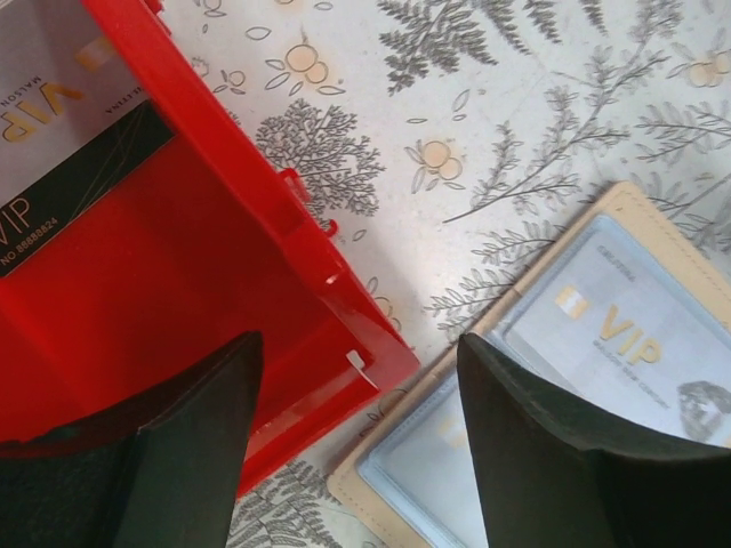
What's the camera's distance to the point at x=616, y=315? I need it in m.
Approx. 0.179 m
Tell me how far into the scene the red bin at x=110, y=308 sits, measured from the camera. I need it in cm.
Approx. 17.9 cm
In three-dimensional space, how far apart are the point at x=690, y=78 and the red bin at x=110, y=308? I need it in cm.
Approx. 23.4 cm
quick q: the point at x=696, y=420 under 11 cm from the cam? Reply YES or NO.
NO
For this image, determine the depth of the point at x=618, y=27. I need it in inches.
Approx. 7.2 in
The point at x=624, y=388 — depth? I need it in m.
Approx. 0.180 m
